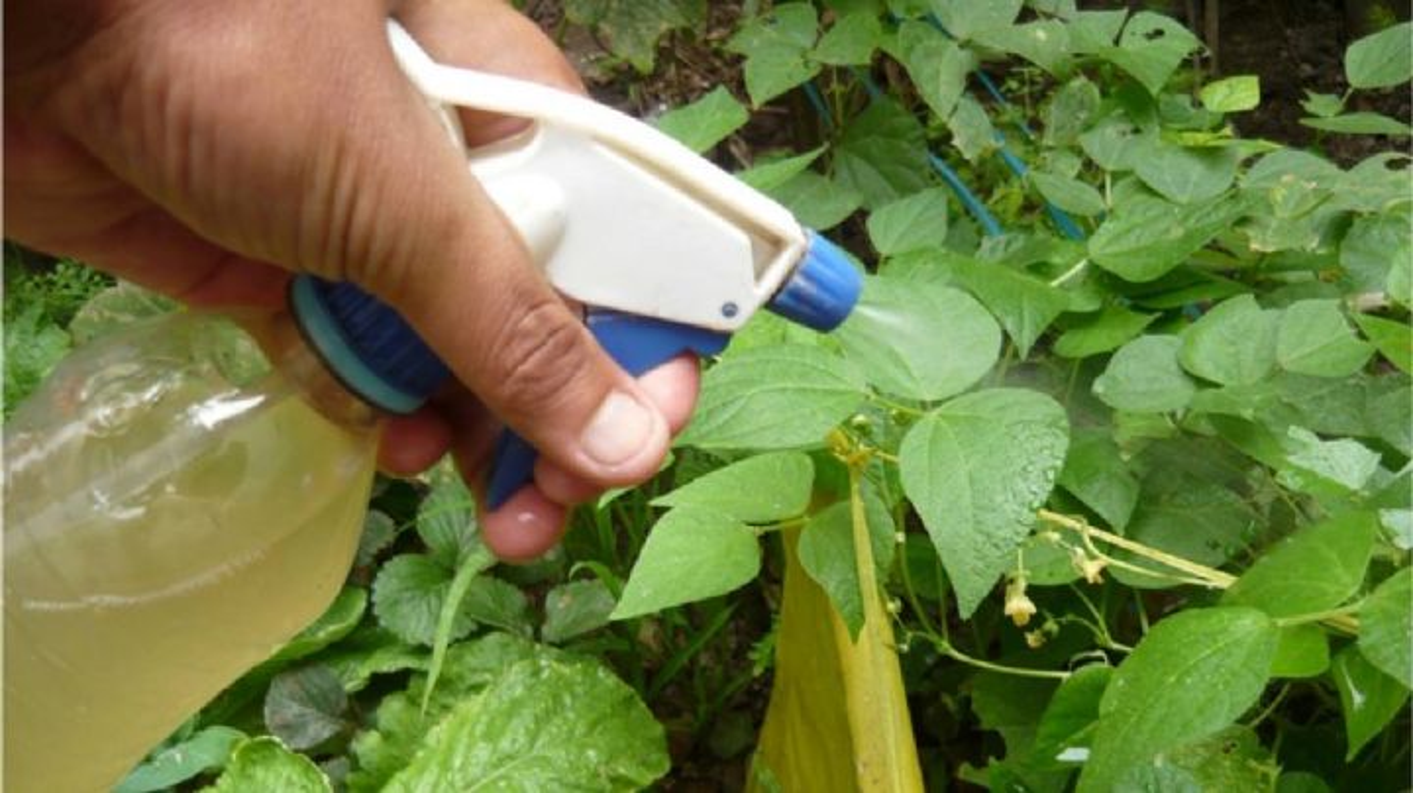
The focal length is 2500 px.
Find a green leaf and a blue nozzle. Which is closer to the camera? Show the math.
Green leaf: at (984, 479), depth: about 71.8 cm
Blue nozzle: at (819, 287), depth: about 64.8 cm
Depths: 64.8 < 71.8
Closer to the camera: blue nozzle
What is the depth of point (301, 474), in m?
0.739
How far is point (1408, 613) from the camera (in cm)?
68.7
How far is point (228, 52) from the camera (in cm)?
62.7
